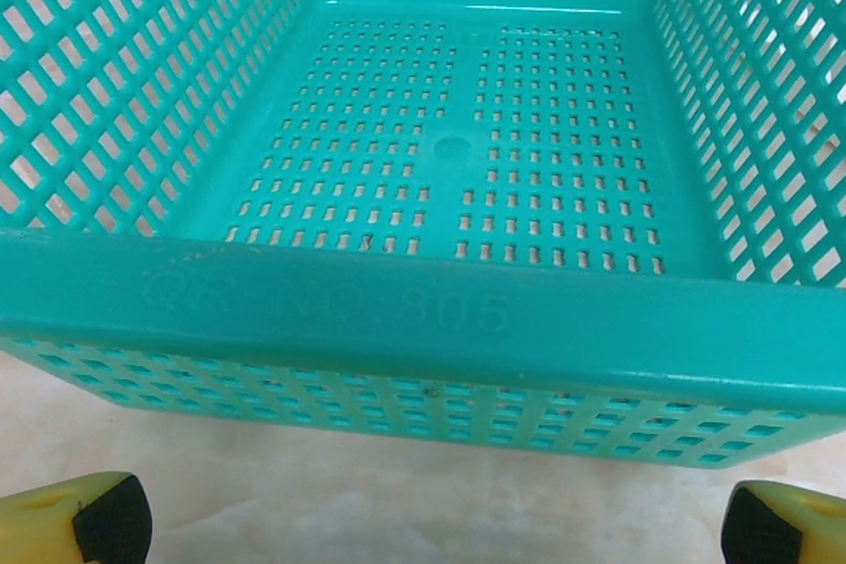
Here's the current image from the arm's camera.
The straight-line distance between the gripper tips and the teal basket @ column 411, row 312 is 40mm.
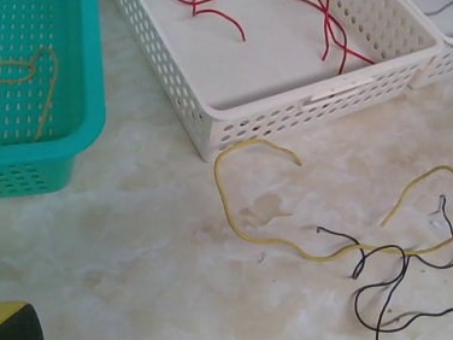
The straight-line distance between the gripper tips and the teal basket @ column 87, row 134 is 236mm.
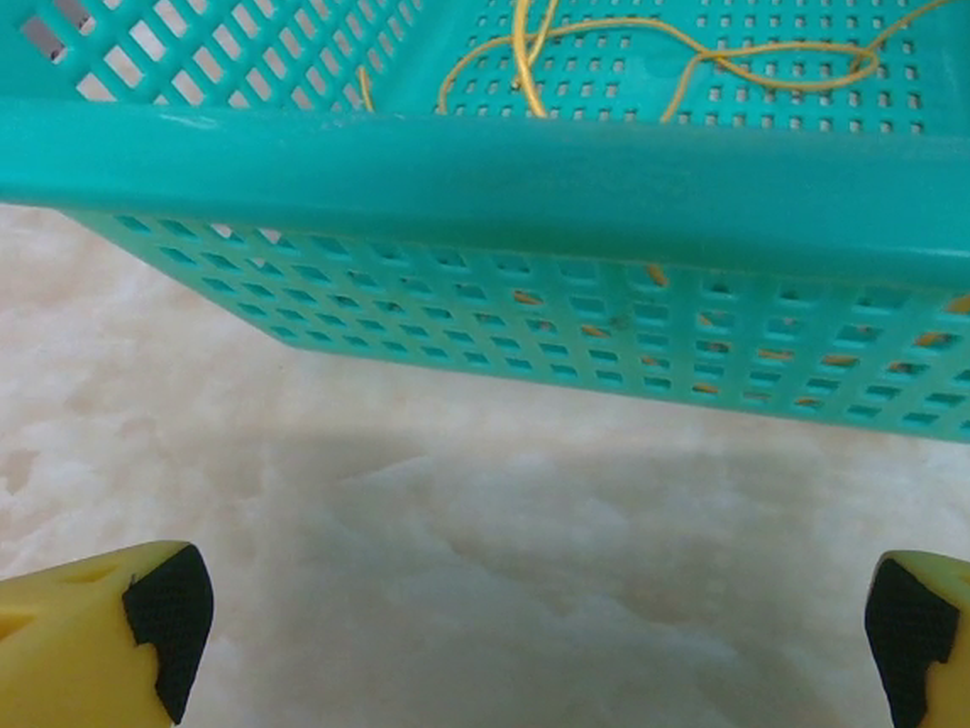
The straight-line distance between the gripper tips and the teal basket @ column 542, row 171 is 58mm.
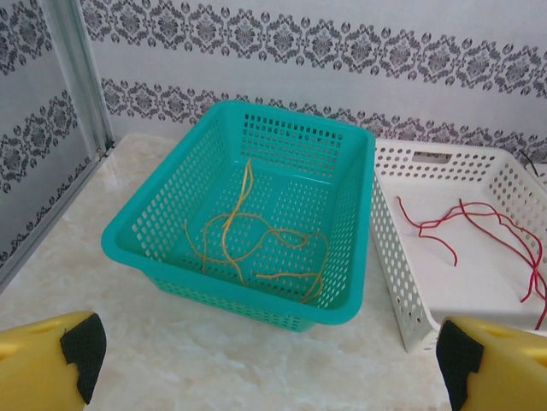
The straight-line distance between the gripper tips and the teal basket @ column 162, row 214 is 351mm.
